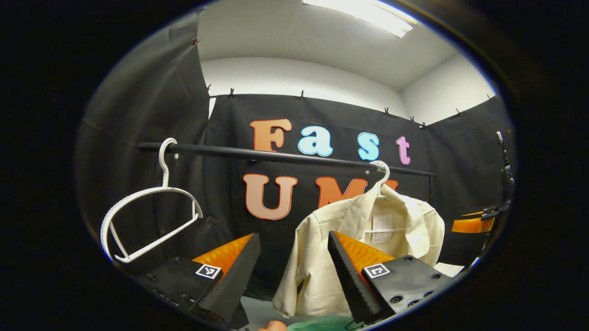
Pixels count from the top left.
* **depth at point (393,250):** 0.3 m
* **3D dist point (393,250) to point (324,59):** 2.3 m
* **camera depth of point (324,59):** 1.5 m
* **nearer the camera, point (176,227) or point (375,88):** point (176,227)
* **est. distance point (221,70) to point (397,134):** 2.0 m
